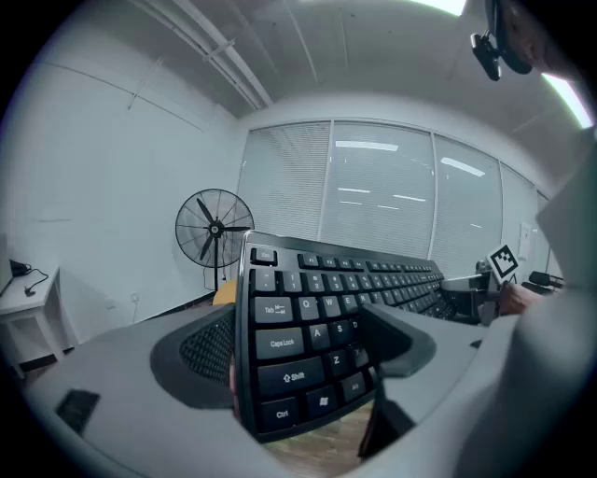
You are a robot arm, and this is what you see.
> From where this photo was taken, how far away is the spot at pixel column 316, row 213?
1361 millimetres
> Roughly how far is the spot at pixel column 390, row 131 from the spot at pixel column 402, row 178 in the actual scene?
531 millimetres
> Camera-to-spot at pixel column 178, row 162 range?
1023 millimetres
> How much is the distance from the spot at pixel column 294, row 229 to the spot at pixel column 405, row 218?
1078 millimetres
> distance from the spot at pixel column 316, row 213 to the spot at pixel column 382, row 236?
664 millimetres
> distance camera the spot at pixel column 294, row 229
1439 millimetres
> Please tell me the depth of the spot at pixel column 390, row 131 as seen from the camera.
1076 millimetres
